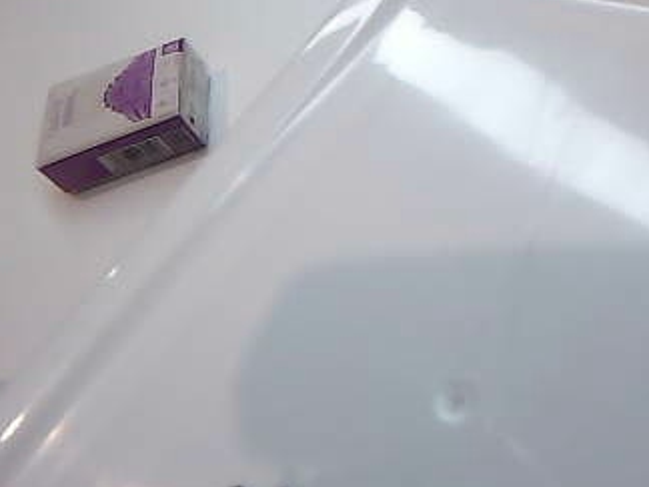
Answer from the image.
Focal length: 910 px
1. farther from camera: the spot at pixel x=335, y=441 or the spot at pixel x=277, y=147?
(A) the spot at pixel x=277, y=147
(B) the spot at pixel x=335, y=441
A
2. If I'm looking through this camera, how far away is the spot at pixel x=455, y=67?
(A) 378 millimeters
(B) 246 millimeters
A
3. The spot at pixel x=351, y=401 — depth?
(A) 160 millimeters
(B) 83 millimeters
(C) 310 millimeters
C
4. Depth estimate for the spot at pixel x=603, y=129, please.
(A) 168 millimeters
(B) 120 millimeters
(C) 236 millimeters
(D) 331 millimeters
D
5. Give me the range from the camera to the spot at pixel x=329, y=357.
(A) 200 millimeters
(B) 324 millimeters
B
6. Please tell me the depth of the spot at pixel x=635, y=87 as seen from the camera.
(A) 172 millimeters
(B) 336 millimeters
B
